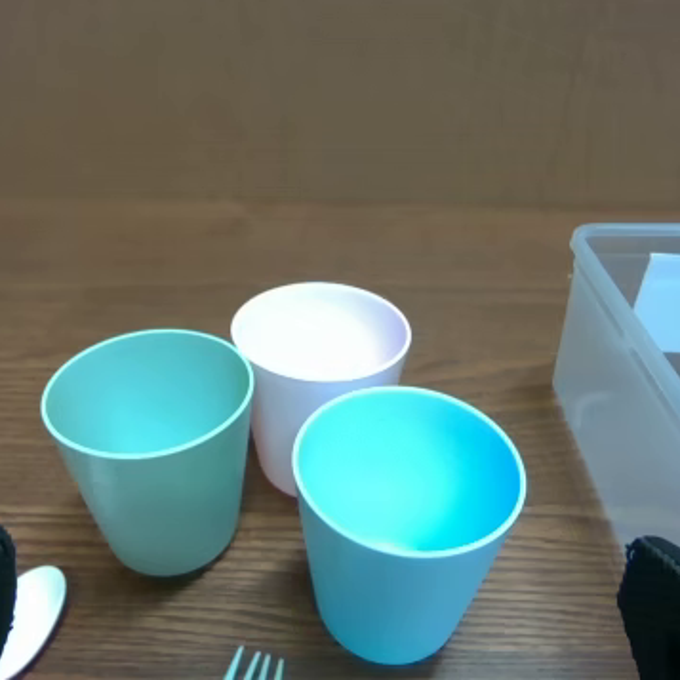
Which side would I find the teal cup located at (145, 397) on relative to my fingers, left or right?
left
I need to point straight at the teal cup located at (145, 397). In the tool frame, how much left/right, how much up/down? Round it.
left by 0.08 m, down by 0.07 m
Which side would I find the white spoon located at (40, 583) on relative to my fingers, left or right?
left
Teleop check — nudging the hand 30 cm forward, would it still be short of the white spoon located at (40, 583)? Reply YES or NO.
NO
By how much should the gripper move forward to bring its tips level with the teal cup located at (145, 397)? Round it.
roughly 0.17 m
